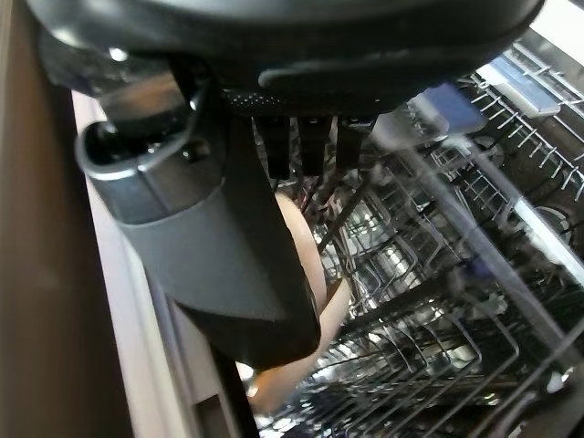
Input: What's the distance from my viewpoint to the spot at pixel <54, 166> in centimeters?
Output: The spot at pixel <54, 166> sits about 14.7 cm away.
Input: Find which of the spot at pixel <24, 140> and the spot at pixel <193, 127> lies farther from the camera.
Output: My answer is the spot at pixel <24, 140>.
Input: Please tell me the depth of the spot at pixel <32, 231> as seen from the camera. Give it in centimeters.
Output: About 12.6 cm from the camera.
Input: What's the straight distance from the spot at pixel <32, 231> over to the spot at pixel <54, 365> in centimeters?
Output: 6.1 cm
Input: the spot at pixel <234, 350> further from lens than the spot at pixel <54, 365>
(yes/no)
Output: No.
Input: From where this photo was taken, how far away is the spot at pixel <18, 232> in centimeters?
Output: Its depth is about 12.2 cm.
